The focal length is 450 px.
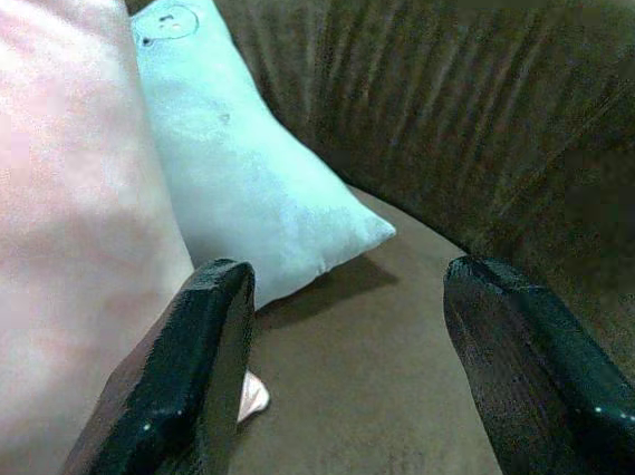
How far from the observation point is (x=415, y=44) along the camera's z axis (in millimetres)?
633

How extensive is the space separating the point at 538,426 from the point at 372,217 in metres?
0.438

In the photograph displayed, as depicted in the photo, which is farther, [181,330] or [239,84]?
[239,84]

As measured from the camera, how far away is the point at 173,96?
0.467 meters

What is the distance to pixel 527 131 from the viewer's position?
0.587 metres

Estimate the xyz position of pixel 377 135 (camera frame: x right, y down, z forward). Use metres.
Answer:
(0.090, -0.154, 0.686)

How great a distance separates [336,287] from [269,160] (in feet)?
0.596

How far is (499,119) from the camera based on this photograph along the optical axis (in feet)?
1.983

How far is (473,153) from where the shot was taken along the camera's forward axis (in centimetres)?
62.9

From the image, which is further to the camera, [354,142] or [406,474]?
[354,142]

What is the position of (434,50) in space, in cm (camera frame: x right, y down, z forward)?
(16.1, -25.8, 62.7)

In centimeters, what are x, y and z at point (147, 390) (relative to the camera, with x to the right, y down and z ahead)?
(-2.3, 2.0, 6.0)

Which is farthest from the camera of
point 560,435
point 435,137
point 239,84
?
point 435,137

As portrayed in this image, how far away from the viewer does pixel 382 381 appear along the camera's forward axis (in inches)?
18.94

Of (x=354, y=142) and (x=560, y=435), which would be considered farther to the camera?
(x=354, y=142)

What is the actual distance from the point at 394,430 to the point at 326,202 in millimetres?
238

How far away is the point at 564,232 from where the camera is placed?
1.776 ft

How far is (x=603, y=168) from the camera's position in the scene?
517 mm

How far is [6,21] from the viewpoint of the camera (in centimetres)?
17.6

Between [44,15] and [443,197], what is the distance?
0.571 m

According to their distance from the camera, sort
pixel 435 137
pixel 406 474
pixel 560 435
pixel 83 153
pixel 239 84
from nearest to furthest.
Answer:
pixel 560 435 < pixel 83 153 < pixel 406 474 < pixel 239 84 < pixel 435 137

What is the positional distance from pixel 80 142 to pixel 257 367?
333 millimetres

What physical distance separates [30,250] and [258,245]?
265mm
